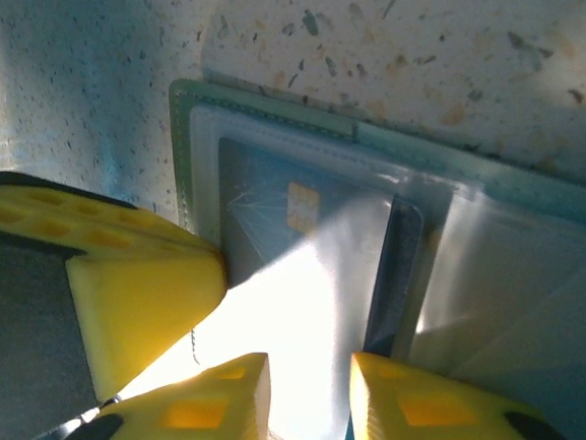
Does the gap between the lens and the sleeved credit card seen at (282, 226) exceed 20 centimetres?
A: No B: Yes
A

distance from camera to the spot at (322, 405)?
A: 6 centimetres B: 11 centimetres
B

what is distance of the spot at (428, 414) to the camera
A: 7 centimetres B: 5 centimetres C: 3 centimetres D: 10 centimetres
A

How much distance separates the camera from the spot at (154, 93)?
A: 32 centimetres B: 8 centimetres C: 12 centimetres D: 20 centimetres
C

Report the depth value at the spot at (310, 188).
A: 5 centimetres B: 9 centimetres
B

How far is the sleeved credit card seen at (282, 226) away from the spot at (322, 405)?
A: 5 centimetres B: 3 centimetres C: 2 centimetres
A

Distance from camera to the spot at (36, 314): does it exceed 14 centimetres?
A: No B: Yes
A

